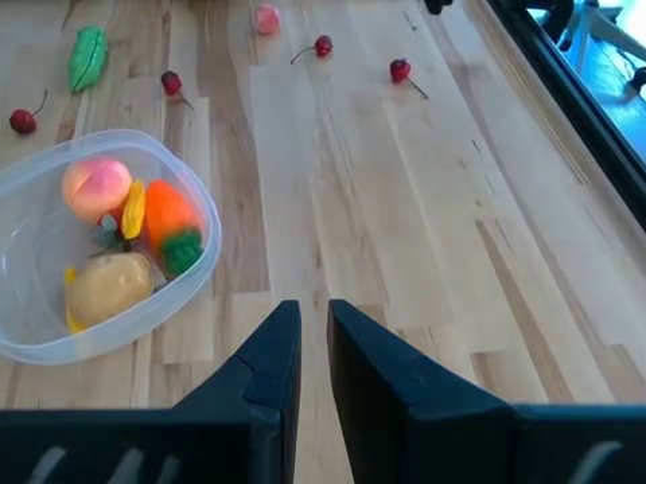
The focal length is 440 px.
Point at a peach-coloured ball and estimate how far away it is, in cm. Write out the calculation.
Position in the image: (97, 179)
Endpoints: (68, 204), (125, 166)
Span in pixels = √((125 − 68)² + (204 − 166)²) = 69 px
Physical span ≈ 5.2 cm
Distance = focal length × physical span ÷ span in pixels = 440 × 5.2 ÷ 69 = 33.2 cm
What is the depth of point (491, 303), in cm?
32.7
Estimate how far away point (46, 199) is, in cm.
35.4
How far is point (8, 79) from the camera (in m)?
0.47
